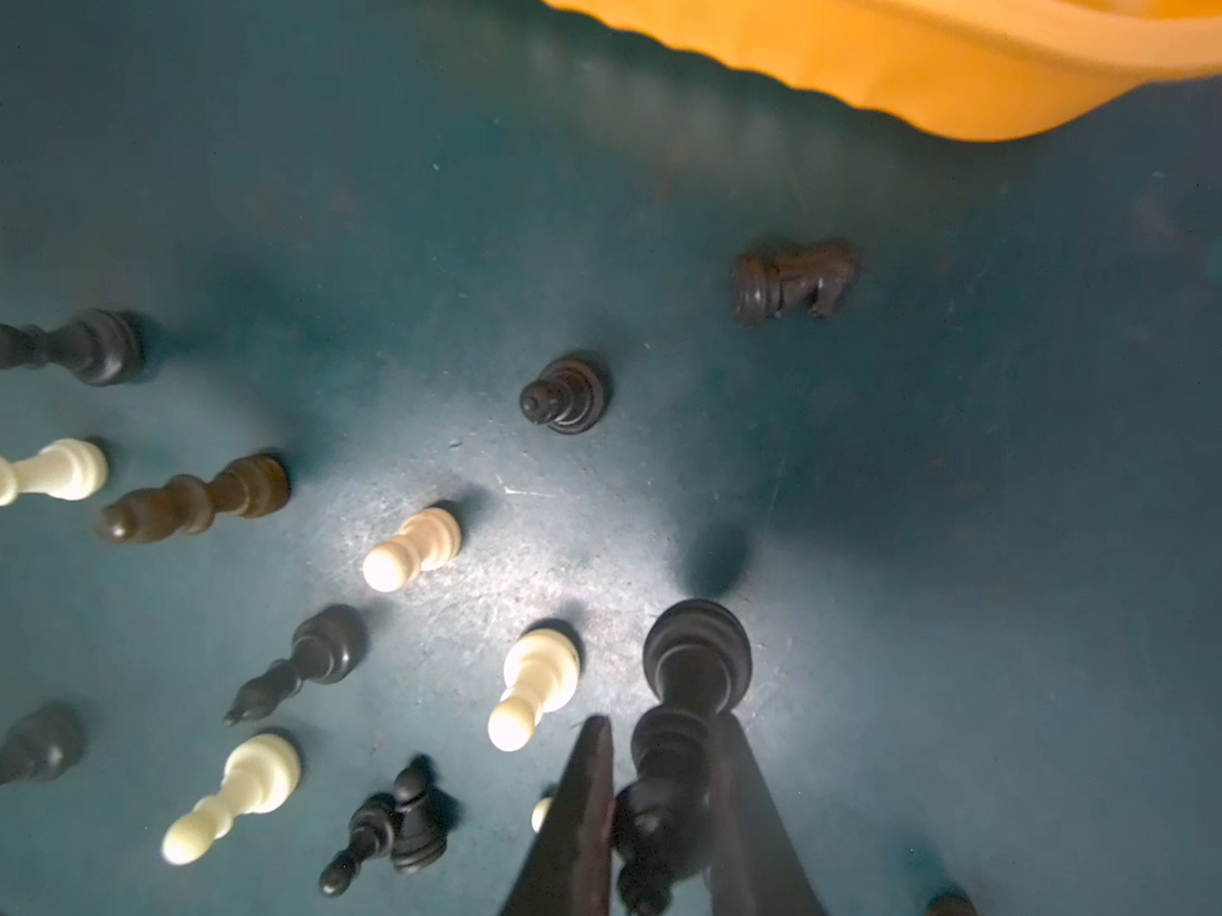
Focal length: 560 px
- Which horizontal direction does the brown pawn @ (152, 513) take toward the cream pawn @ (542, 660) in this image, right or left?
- Right
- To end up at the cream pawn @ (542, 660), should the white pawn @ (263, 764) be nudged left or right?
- Right
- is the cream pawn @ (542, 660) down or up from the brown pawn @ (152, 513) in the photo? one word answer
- Down
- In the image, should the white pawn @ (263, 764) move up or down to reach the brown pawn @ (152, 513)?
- Up
